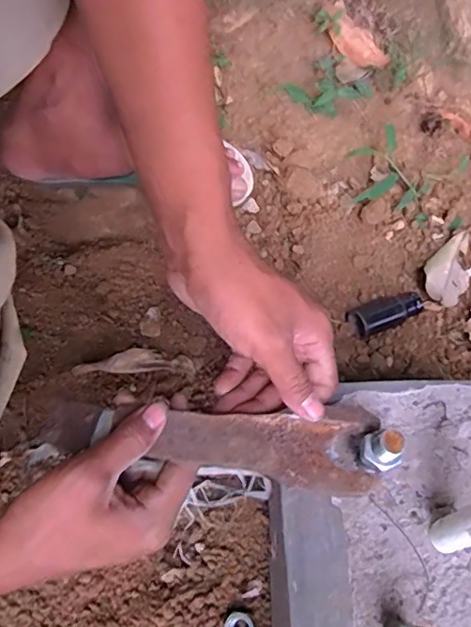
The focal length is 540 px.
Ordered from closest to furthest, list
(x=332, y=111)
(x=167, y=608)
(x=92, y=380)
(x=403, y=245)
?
(x=167, y=608), (x=92, y=380), (x=403, y=245), (x=332, y=111)

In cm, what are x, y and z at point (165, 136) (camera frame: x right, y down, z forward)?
(-4.1, -10.3, 31.7)

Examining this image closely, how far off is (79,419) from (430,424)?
240 millimetres

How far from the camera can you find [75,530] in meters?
0.294

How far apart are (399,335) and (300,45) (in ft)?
1.367

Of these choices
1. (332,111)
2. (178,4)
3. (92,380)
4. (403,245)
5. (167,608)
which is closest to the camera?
(178,4)

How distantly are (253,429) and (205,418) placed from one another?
3.2 cm

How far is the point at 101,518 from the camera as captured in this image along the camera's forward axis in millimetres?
300

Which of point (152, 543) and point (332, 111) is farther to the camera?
point (332, 111)

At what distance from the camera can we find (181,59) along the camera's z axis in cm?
31.2

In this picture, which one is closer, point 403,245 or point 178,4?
point 178,4

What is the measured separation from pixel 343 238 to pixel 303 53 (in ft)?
0.919

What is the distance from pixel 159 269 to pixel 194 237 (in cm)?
25.4

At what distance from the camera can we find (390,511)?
0.348 metres

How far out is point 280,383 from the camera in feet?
1.089

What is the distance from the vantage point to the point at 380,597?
32.4cm

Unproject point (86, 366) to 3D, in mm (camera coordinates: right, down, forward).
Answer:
(-138, 50, 497)

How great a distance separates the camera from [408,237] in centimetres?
62.0

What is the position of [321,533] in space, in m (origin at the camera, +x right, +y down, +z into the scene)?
(0.054, 0.139, 0.337)

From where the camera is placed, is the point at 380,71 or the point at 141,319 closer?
the point at 141,319

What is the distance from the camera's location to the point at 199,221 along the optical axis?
1.024 ft

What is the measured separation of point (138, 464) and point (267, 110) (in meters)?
0.482

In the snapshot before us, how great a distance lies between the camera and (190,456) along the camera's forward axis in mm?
335
